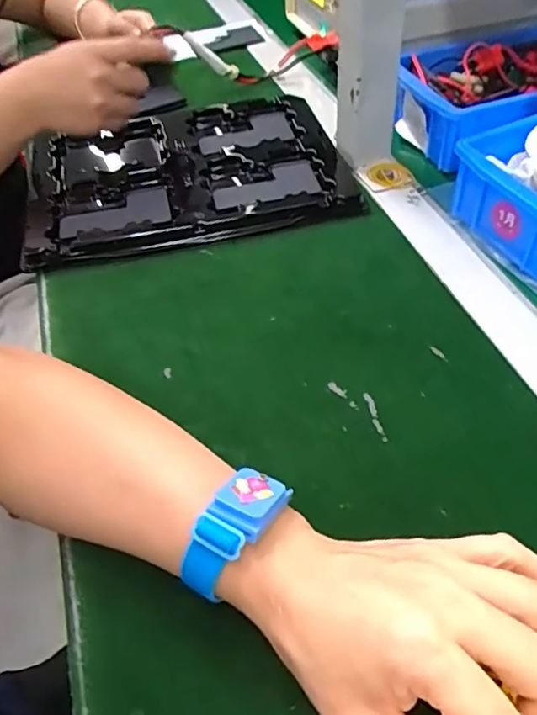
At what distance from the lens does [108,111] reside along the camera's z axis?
0.52 meters

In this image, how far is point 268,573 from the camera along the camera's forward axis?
238 millimetres

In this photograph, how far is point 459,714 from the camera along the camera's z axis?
18.9 centimetres

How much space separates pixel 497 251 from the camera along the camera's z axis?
43.7cm

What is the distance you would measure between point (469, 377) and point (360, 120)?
25.6cm

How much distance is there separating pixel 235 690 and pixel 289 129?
1.567ft

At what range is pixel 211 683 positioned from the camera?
262mm

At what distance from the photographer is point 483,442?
0.33 metres

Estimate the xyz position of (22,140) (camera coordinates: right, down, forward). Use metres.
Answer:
(-0.236, -0.208, 0.531)

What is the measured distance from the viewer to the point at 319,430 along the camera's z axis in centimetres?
34.8

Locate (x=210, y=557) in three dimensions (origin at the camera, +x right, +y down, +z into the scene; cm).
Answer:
(-2.6, 8.9, 24.6)

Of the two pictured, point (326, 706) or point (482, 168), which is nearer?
point (326, 706)

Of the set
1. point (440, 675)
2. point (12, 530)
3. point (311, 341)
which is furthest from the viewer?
point (12, 530)

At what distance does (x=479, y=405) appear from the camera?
35.1 cm

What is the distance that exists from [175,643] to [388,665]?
0.12 m

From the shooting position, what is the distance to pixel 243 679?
0.852 ft

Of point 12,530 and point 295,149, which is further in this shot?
point 12,530

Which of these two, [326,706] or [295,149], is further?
[295,149]

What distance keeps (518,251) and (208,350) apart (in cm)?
24.6

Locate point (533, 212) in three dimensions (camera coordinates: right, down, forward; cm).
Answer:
(18.4, -10.1, 38.6)

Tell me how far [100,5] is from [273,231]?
63.7 centimetres

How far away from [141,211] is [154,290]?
0.286ft

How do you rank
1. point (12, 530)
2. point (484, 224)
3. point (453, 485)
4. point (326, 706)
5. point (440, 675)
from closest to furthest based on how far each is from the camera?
1. point (440, 675)
2. point (326, 706)
3. point (453, 485)
4. point (484, 224)
5. point (12, 530)
